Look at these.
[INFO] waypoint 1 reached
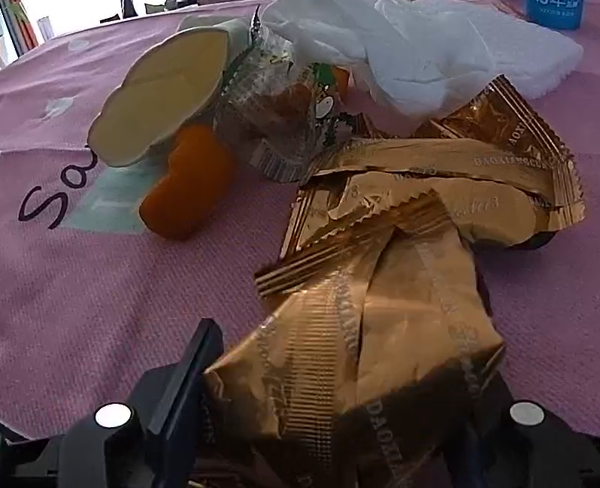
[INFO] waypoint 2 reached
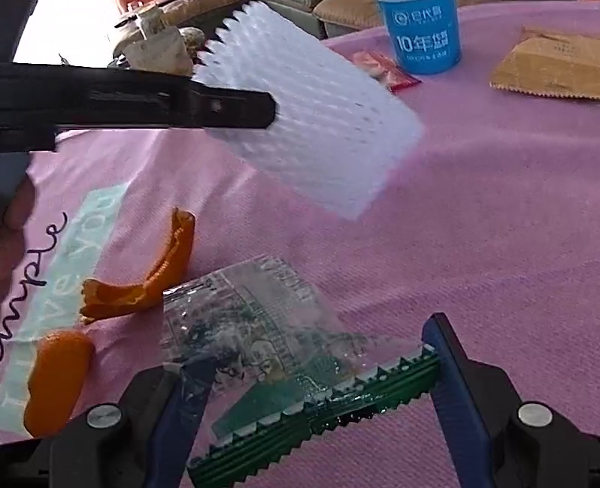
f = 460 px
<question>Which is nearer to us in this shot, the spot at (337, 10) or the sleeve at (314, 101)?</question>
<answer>It looks like the sleeve at (314, 101) is nearer.</answer>
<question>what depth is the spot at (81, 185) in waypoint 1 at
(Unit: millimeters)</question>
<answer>204 mm.</answer>
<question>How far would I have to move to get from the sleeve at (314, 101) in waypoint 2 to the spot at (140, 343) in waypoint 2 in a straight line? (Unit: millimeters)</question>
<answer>About 144 mm apart.</answer>
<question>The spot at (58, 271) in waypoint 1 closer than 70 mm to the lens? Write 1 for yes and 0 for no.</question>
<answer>0</answer>
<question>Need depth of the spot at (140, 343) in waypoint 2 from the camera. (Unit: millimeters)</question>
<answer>Its depth is about 208 mm.</answer>
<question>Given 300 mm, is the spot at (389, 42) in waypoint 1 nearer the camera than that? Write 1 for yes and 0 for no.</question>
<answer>1</answer>
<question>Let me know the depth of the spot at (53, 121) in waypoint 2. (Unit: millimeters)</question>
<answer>Approximately 123 mm.</answer>
